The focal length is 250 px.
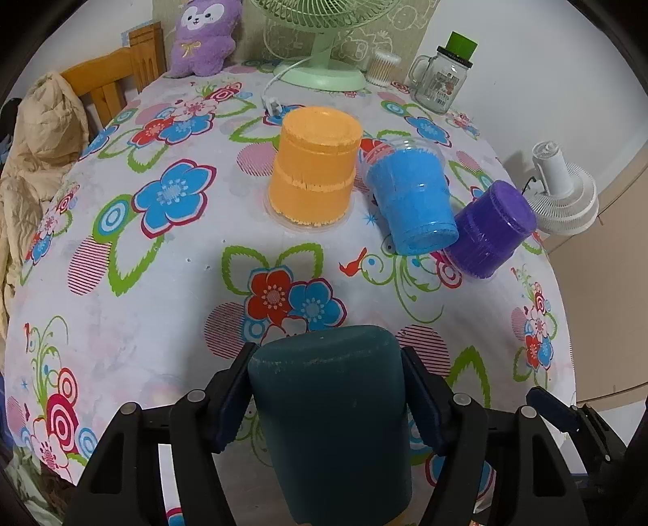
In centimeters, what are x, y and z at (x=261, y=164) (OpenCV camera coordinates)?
(-6.5, -11.6, 22.0)

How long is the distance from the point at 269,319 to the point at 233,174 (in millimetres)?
145

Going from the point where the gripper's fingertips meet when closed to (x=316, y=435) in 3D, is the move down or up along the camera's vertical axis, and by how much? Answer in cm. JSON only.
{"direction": "down", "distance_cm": 2.1}

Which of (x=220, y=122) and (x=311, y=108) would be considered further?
(x=220, y=122)

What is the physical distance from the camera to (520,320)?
0.681 feet

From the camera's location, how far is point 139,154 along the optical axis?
0.203m

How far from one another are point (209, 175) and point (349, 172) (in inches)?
5.44

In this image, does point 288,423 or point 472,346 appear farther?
point 472,346

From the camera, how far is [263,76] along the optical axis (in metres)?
0.323

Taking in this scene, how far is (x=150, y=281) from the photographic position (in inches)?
6.10

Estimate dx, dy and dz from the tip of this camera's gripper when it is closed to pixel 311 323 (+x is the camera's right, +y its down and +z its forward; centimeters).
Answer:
(-1.0, -0.7, 3.7)

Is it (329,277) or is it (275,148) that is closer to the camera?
(329,277)

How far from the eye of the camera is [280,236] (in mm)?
191

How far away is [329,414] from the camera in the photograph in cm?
8.0

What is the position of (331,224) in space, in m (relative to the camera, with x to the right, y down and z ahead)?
(0.004, -0.048, 0.205)

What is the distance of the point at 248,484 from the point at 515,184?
1055 mm

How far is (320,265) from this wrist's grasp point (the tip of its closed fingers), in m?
0.074

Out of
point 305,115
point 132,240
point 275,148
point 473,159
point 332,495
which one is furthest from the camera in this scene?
point 473,159

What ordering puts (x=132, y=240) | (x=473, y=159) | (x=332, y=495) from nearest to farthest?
(x=332, y=495) < (x=132, y=240) < (x=473, y=159)

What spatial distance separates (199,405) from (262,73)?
510mm

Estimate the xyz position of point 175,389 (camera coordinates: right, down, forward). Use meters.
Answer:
(-0.099, 0.070, 0.130)

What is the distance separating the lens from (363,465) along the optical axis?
0.076m

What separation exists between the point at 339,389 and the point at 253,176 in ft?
0.667

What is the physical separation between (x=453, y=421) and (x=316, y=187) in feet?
0.498

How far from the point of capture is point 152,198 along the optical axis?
183 mm

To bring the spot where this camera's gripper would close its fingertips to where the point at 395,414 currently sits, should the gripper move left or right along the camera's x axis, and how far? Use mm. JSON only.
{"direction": "right", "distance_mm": 26}

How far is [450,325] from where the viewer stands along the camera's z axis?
18.7 cm
